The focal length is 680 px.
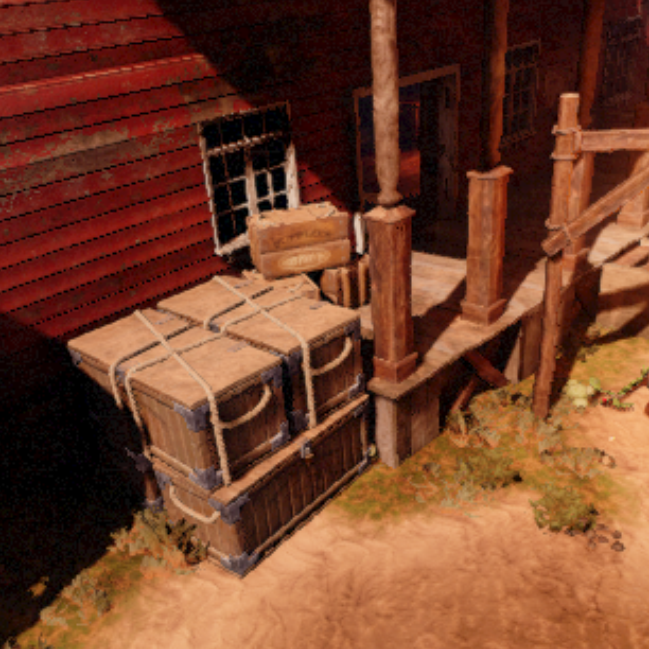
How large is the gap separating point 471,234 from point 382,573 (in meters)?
3.83

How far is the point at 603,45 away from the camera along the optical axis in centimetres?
1436

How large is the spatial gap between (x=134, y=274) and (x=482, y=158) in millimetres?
3907

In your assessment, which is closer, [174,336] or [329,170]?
[174,336]

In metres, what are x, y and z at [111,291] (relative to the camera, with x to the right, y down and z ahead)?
(-2.37, -0.33, 7.41)

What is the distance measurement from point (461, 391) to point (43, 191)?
16.3 feet

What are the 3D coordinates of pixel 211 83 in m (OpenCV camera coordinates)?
(-1.30, -2.62, 7.85)

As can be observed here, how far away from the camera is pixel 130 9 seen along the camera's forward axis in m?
6.97

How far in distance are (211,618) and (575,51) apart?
12.4m

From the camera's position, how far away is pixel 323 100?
9169 mm

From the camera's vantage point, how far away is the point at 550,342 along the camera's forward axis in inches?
287

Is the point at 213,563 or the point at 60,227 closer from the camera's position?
the point at 213,563

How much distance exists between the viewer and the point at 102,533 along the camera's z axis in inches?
254

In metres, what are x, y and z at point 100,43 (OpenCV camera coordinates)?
(-2.19, -2.67, 6.81)

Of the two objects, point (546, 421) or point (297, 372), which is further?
point (546, 421)

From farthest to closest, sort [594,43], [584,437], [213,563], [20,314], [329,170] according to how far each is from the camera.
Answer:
[329,170], [594,43], [584,437], [20,314], [213,563]

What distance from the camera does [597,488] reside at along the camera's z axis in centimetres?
666

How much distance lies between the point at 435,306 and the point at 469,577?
3702mm

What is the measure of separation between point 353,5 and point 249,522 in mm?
6723

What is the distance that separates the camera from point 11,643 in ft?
17.1

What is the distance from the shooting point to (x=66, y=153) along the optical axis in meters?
6.75

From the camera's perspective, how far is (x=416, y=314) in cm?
834

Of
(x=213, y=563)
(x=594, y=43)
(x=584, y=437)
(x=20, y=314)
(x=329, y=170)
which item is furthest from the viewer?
(x=329, y=170)
